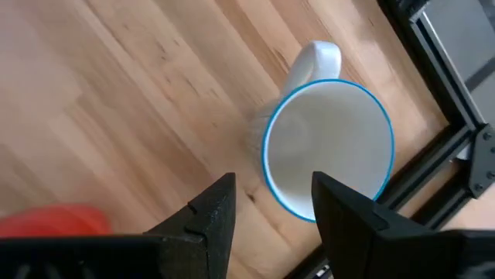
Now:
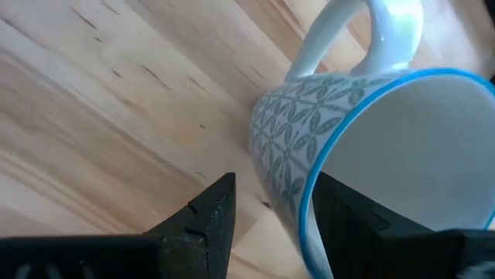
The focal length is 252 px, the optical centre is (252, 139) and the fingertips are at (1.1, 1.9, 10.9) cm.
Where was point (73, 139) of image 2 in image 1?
[129, 115]
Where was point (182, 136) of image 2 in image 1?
[200, 128]
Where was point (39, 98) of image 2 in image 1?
[118, 85]
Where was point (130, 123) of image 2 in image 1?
[167, 112]
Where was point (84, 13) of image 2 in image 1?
[160, 42]
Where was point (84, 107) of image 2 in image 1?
[142, 96]
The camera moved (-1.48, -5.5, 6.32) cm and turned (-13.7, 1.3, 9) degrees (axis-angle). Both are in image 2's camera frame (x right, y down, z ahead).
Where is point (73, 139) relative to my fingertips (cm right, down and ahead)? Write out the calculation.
In image 1: (129, 115)
Lens distortion: small
Without the rotation = (129, 115) rotated by (13.7, -1.3, -9) degrees = (109, 73)
Parallax in y = 73 - 139 = -66 px
Pixels from centre = 73 - 139 = -66 px
Depth = (focal length × move down - pixels from centre × move ahead) / parallax = (252 × (-5.5) - (-66) × 6.32) / (-66) = (-1386 - (-417.12)) / (-66) = -968.88 / (-66) = 14.7 cm
Right of the camera ≈ -10.6 cm
Down from the camera ≈ 0.0 cm
From the fingertips = (right, down, depth) - fingertips = (-10.6, 0.0, 14.7) - (1.1, 1.9, 10.9) = (-11.7, -1.9, 3.8) cm
Between the fingers? no
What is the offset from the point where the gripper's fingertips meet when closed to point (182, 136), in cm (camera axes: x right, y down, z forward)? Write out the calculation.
In image 1: (200, 128)
Lens distortion: small
Without the rotation = (200, 128) rotated by (13.7, -1.3, -9) degrees = (186, 75)
Parallax in y = 75 - 136 = -61 px
Pixels from centre = 75 - 139 = -64 px
Depth = (focal length × move down - pixels from centre × move ahead) / parallax = (252 × (-5.5) - (-64) × 6.32) / (-61) = (-1386 - (-404.48)) / (-61) = -981.52 / (-61) = 16.1 cm
Right of the camera = (x - centre x) × depth / focal length = (182 - 252) × 16.1 / 252 = -4.5 cm
Down from the camera = (y - centre y) × depth / focal length = (136 - 139) × 16.1 / 252 = -0.2 cm
From the fingertips = (right, down, depth) - fingertips = (-4.5, -0.2, 16.1) - (1.1, 1.9, 10.9) = (-5.6, -2.1, 5.2) cm
Between the fingers? no
